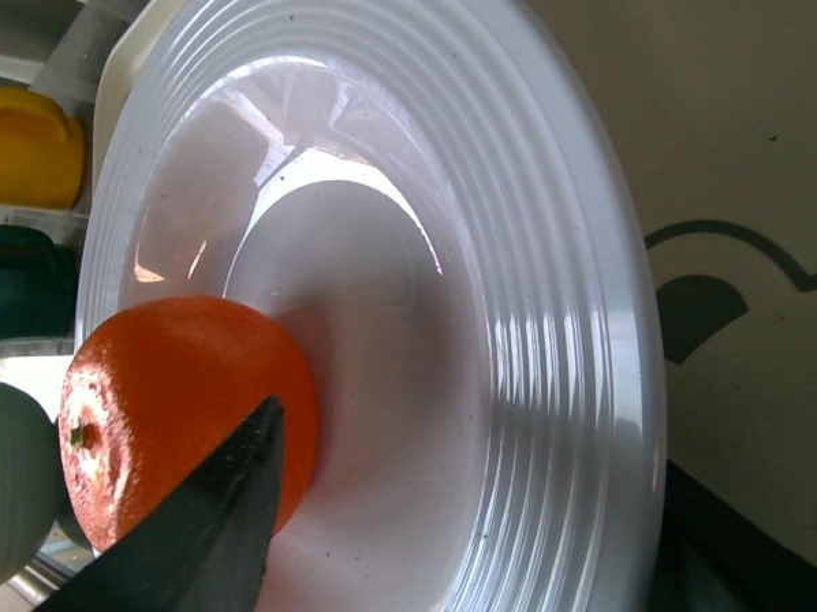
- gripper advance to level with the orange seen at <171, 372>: 1.0 inches
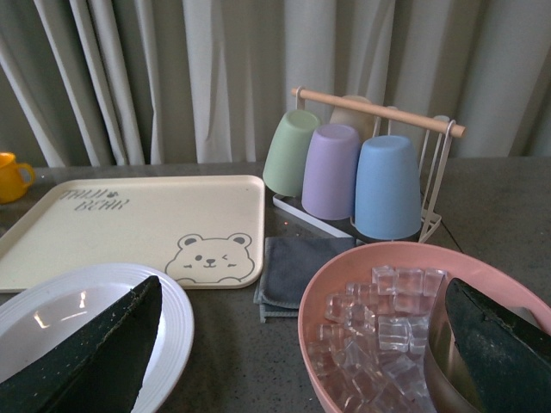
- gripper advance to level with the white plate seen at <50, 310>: 7.1 inches
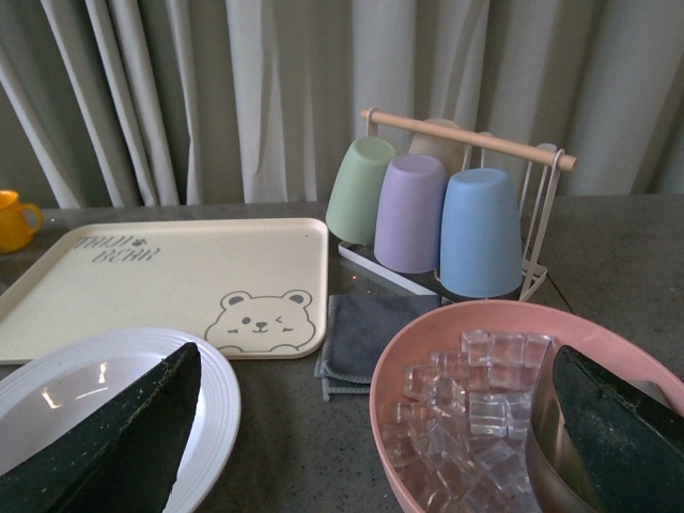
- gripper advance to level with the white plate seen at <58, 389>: 7.0 inches
